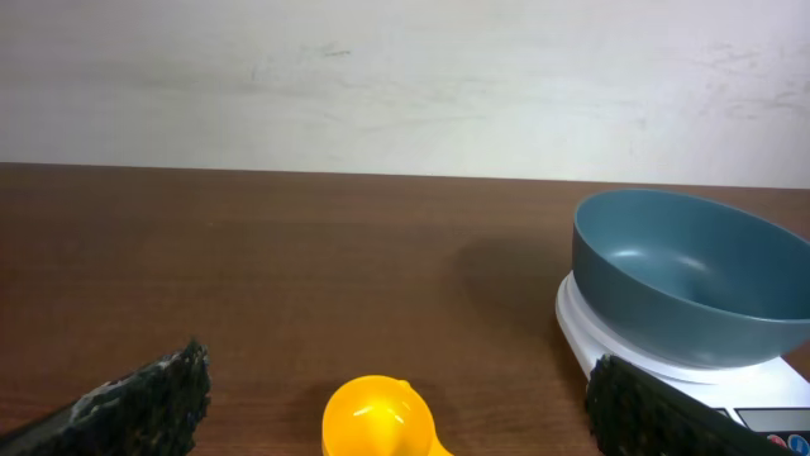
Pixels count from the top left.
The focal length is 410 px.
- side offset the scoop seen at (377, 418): Left 1.7 cm.
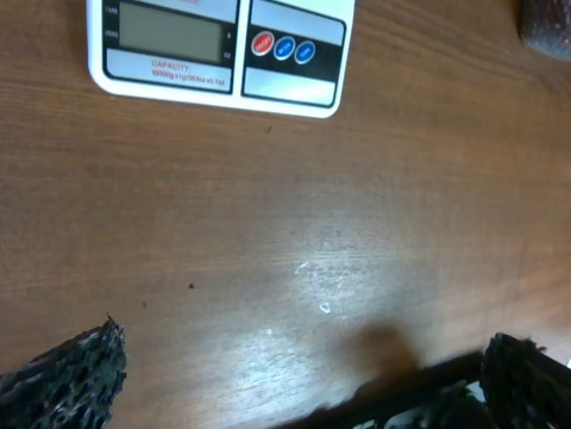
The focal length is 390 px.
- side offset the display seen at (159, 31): Left 7.8 cm.
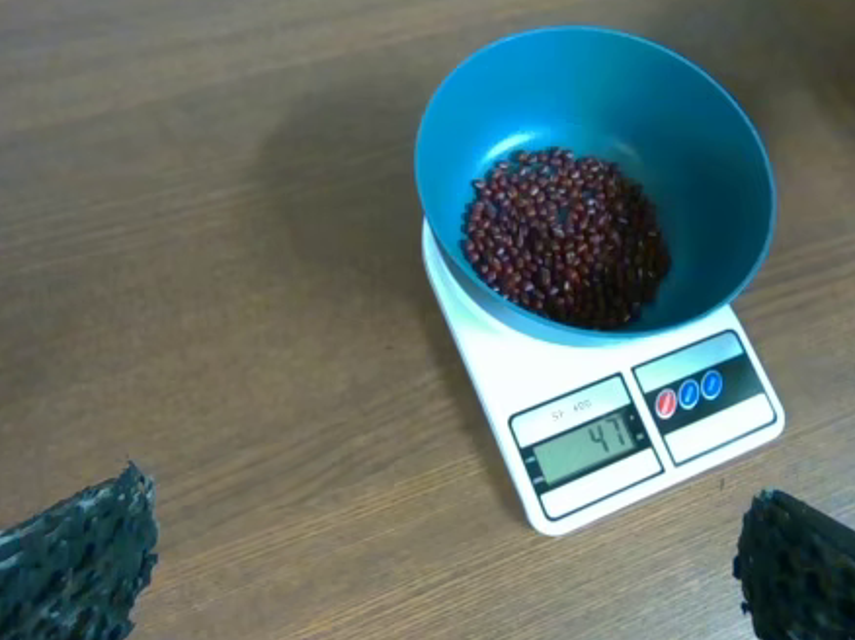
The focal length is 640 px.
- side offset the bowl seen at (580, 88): Right 6.8 cm.
